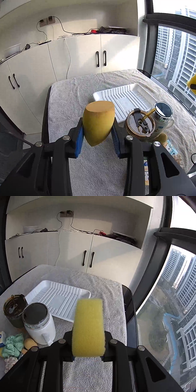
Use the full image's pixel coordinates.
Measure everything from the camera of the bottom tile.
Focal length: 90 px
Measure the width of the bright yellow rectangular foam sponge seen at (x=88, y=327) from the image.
0.026 metres
